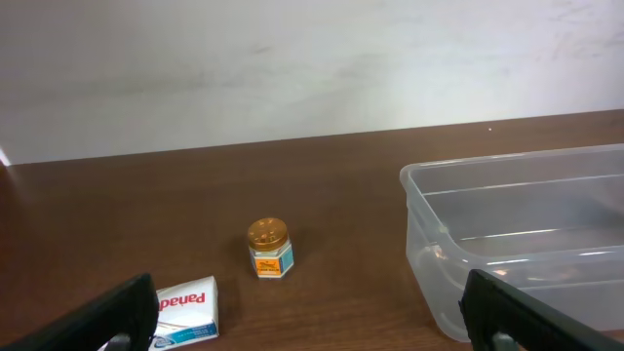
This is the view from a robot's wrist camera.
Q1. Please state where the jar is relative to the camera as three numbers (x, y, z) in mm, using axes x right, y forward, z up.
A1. -43, 298, -54

